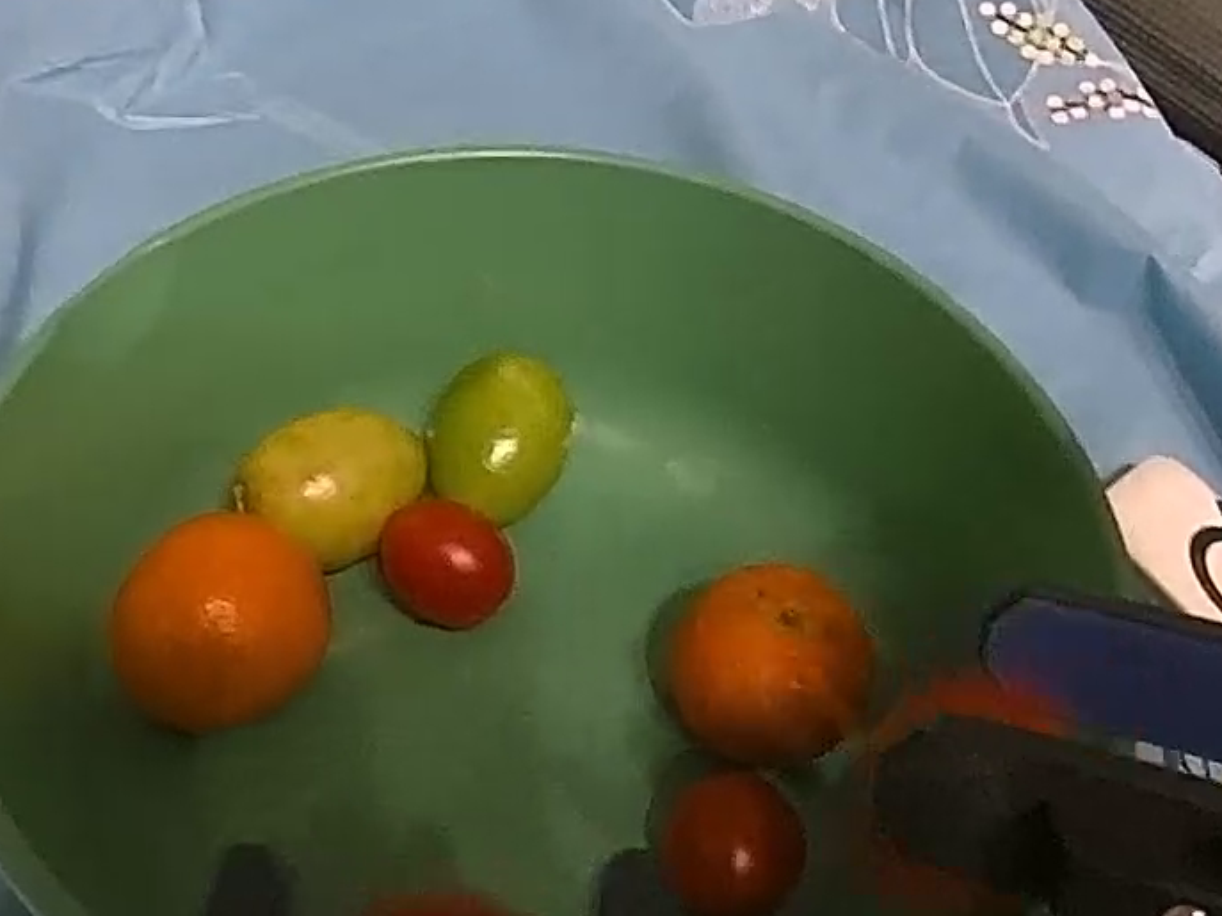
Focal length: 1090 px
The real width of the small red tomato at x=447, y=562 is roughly 3.1 cm.
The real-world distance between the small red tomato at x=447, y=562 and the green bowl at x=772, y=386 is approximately 8.9 cm.
